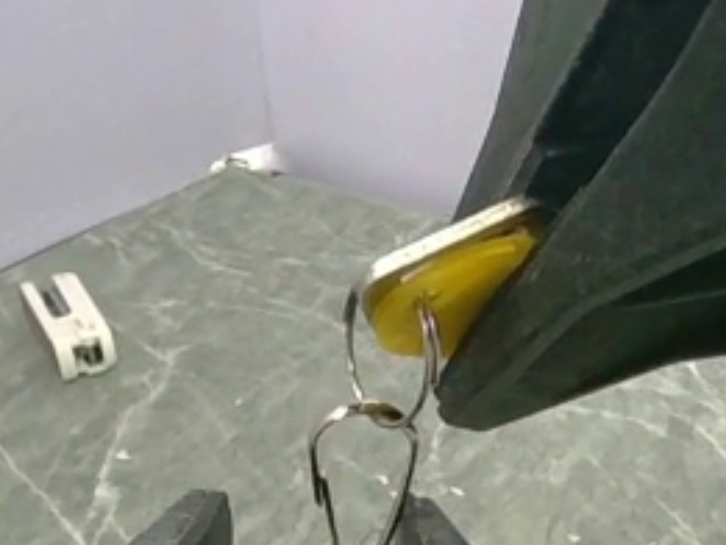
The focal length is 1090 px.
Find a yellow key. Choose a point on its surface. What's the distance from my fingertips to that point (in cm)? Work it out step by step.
Where the fingertips would meet: at (362, 528), depth ≈ 14.9 cm
Yellow key: at (452, 271), depth ≈ 11.4 cm
Forward = object depth - fingertip depth = 11.4 - 14.9 = -3.5 cm
Right of the fingertips ≈ 0.9 cm
Down from the fingertips ≈ -3.1 cm
Distance = √(forward² + right² + down²) = √((-3.5)² + 0.9² + (-3.1)²) = 4.8 cm
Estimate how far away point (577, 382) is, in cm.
12.7
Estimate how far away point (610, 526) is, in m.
0.529
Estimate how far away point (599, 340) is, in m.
0.120
